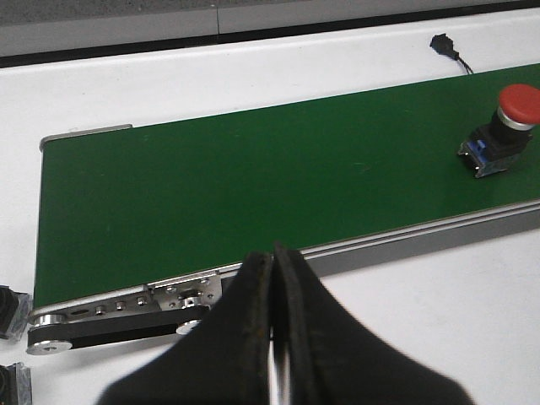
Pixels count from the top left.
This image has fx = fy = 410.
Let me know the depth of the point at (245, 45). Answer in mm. Approx. 542 millimeters.
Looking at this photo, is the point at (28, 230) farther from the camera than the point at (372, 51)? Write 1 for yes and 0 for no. 0
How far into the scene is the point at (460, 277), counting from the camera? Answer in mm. Approx. 380 millimeters.
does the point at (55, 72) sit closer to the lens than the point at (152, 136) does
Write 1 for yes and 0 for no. 0
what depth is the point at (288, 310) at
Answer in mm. Approx. 86 millimeters.
